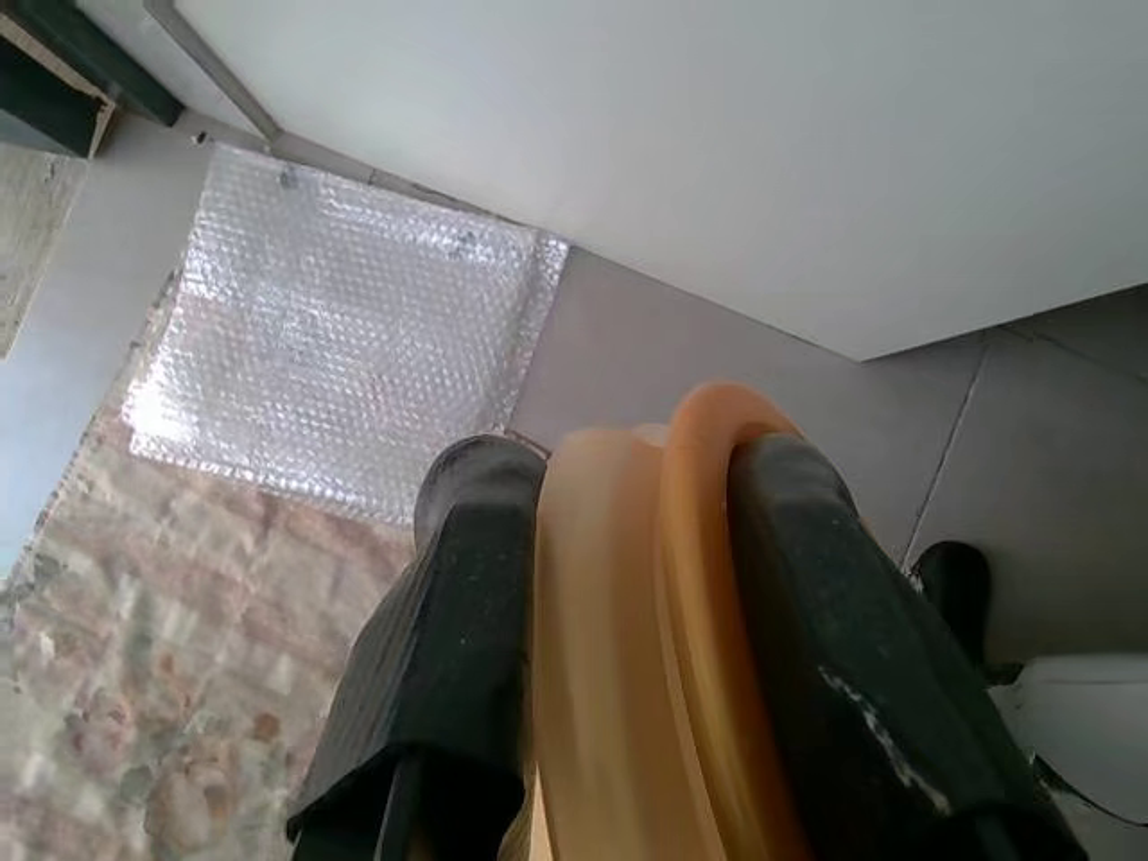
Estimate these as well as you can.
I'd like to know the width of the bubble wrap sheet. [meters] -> 0.308
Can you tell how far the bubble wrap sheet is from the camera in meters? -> 0.628
